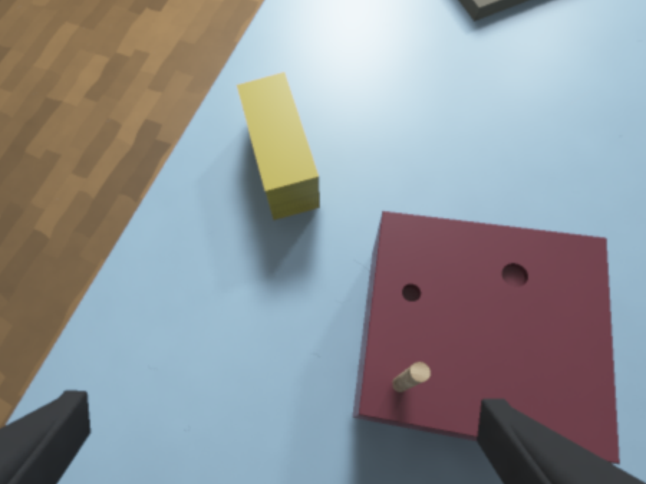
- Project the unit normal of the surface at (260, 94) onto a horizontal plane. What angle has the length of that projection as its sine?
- Around 0°.
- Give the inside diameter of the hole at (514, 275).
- Around 0.010 m.
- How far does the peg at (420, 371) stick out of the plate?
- Around 0.043 m.
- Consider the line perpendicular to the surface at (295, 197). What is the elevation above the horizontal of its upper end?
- Around 0°.
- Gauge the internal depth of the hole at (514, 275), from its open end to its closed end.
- Around 0.004 m.
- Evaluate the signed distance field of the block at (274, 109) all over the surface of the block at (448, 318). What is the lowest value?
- Around 0.038 m.
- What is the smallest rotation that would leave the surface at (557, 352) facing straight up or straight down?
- Around 0°.
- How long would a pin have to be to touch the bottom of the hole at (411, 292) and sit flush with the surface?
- Around 0.005 m.
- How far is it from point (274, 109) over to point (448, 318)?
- Around 0.135 m.
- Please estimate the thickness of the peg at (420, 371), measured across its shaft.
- Around 0.005 m.
